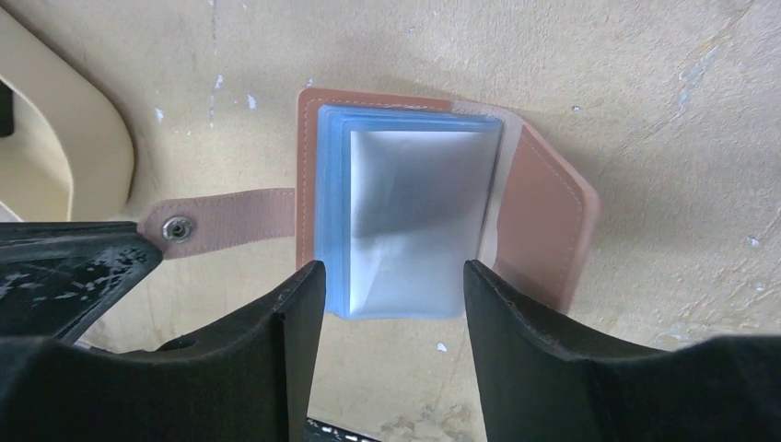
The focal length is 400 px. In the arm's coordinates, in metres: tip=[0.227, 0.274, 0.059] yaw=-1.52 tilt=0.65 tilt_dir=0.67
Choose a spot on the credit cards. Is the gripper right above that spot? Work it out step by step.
Credit cards: pixel (414, 212)
Spot straight below the gripper: (414, 246)
Gap right in the image ≈ 0.001 m
Gap up in the image ≈ 0.015 m
Image right, in the arm's axes = (cos(yaw), sin(yaw)) = (cos(-1.52), sin(-1.52)) = (0.051, -0.999)
Image up, in the arm's axes = (-sin(yaw), cos(yaw)) = (0.999, 0.051)
Move = gap right × image right + gap up × image up = 0.001 × (0.051, -0.999) + 0.015 × (0.999, 0.051) = (0.015, 0.000) m
Goal = tip + move = (0.227, 0.274) + (0.015, 0.000) = (0.242, 0.274) m
Length of the move = √(0.015² + 0.000²) = 0.015 m
Lined up (within 0.02 m)? 0.015 < 0.02, so yes
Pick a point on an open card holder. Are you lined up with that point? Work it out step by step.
Open card holder: pixel (543, 221)
Spot straight below the gripper: (414, 246)
Gap right in the image ≈ 0.050 m
Gap up in the image ≈ 0.023 m
Image right, in the arm's axes = (cos(yaw), sin(yaw)) = (cos(-1.52), sin(-1.52)) = (0.051, -0.999)
Image up, in the arm's axes = (-sin(yaw), cos(yaw)) = (0.999, 0.051)
Move = gap right × image right + gap up × image up = 0.050 × (0.051, -0.999) + 0.023 × (0.999, 0.051) = (0.026, -0.049) m
Goal = tip + move = (0.227, 0.274) + (0.026, -0.049) = (0.253, 0.225) m
Length of the move = √(0.026² + (-0.049)²) = 0.055 m
Lined up (within 0.02 m)? 0.055 ≥ 0.02, so no
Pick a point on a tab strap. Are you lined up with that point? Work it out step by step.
Tab strap: pixel (239, 221)
Spot straight below the gripper: (414, 246)
Gap right in the image ≈ -0.056 m
Gap up in the image ≈ 0.016 m
Image right, in the arm's axes = (cos(yaw), sin(yaw)) = (cos(-1.52), sin(-1.52)) = (0.051, -0.999)
Image up, in the arm's axes = (-sin(yaw), cos(yaw)) = (0.999, 0.051)
Move = gap right × image right + gap up × image up = -0.056 × (0.051, -0.999) + 0.016 × (0.999, 0.051) = (0.013, 0.057) m
Goal = tip + move = (0.227, 0.274) + (0.013, 0.057) = (0.240, 0.331) m
Length of the move = √(0.013² + 0.057²) = 0.058 m
Lined up (within 0.02 m)? 0.058 ≥ 0.02, so no
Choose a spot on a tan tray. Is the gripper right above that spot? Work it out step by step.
Tan tray: pixel (64, 129)
Spot straight below the gripper: (414, 246)
Gap right in the image ≈ -0.191 m
Gap up in the image ≈ 0.041 m
Image right, in the arm's axes = (cos(yaw), sin(yaw)) = (cos(-1.52), sin(-1.52)) = (0.051, -0.999)
Image up, in the arm's axes = (-sin(yaw), cos(yaw)) = (0.999, 0.051)
Move = gap right × image right + gap up × image up = -0.191 × (0.051, -0.999) + 0.041 × (0.999, 0.051) = (0.031, 0.193) m
Goal = tip + move = (0.227, 0.274) + (0.031, 0.193) = (0.258, 0.467) m
Length of the move = √(0.031² + 0.193²) = 0.195 m
Lined up (within 0.02 m)? 0.195 ≥ 0.02, so no
